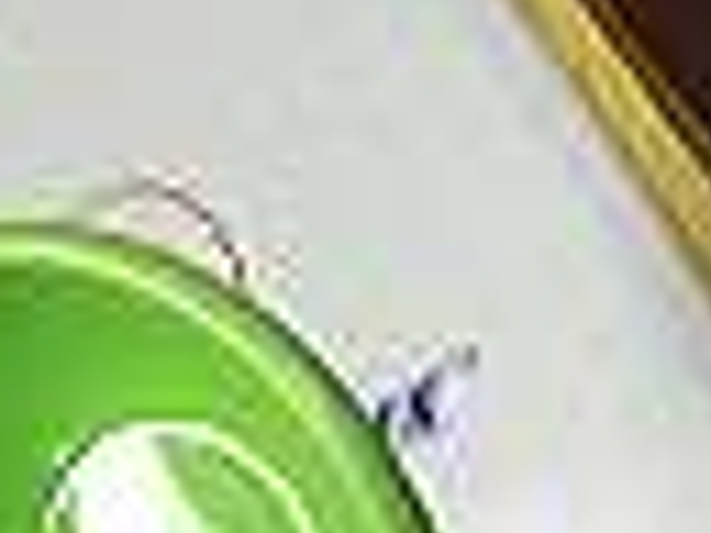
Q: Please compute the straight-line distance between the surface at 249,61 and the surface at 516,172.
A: 4.6 inches
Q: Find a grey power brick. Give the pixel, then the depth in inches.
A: no grey power brick in this image
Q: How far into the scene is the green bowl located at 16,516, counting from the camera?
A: 6.4 inches
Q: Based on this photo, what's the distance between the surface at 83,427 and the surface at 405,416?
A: 7.1 inches
